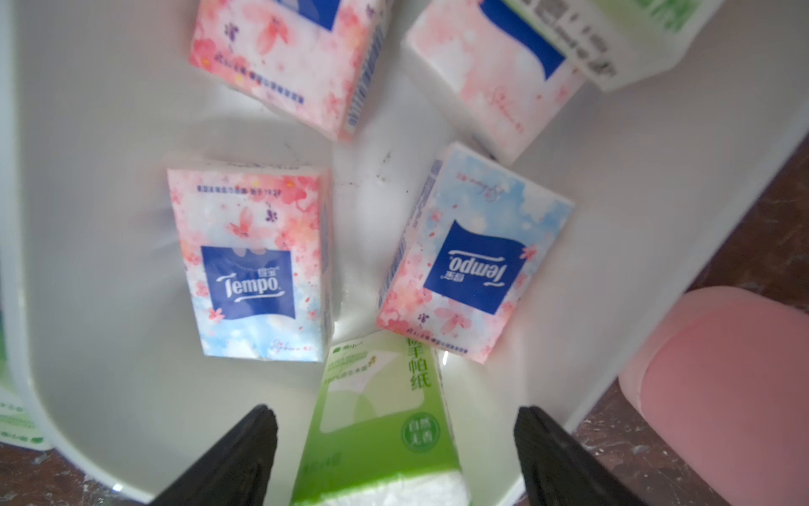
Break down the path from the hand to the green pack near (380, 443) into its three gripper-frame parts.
left: 5 millimeters, down: 9 millimeters, back: 3 millimeters

